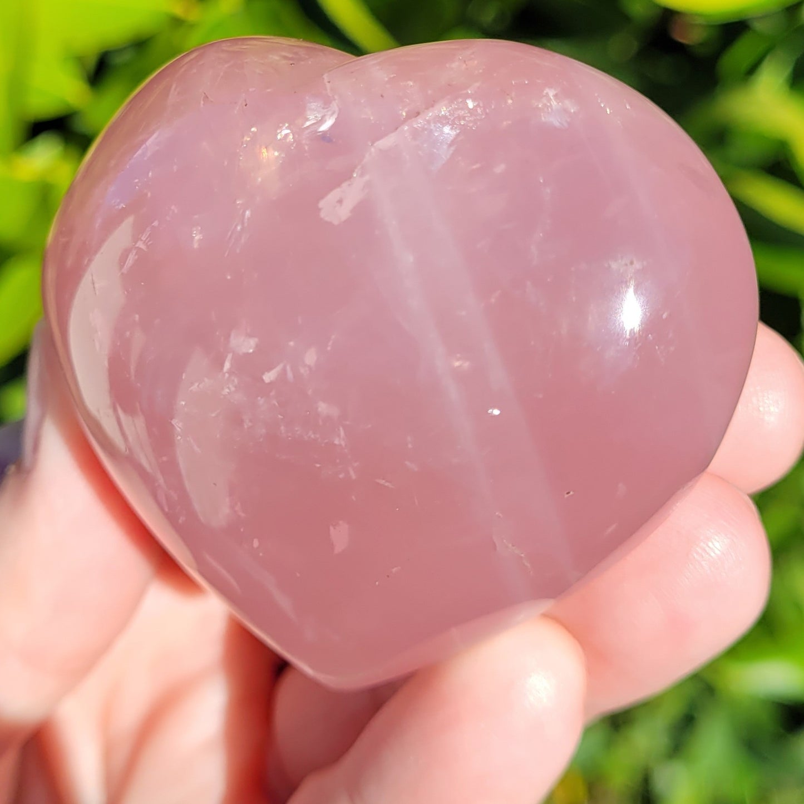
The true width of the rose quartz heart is 6.7 cm.
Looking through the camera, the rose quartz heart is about 11.5 cm away.
